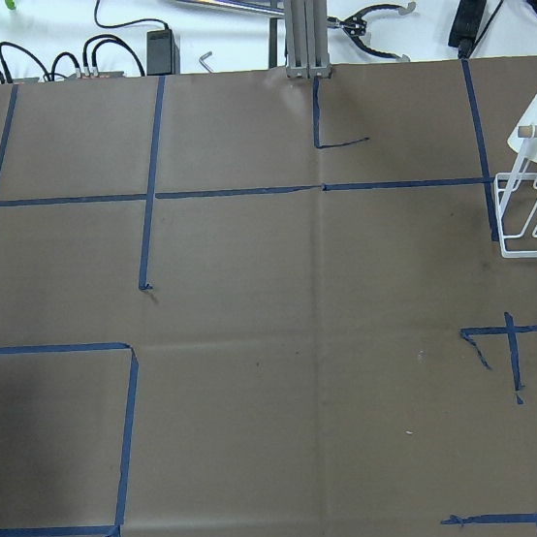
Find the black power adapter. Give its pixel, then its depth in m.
(163, 52), 1.200 m
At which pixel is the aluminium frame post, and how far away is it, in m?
(306, 26), 0.981 m
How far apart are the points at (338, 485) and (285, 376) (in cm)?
15.5
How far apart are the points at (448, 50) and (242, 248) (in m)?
0.554
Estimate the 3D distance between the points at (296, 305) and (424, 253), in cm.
19.3
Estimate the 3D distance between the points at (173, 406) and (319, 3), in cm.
59.4
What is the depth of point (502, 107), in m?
1.029
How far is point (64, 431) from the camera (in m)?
0.853
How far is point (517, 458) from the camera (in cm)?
80.5
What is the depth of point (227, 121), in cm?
104.3
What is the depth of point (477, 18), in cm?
118.8
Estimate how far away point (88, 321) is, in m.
0.911
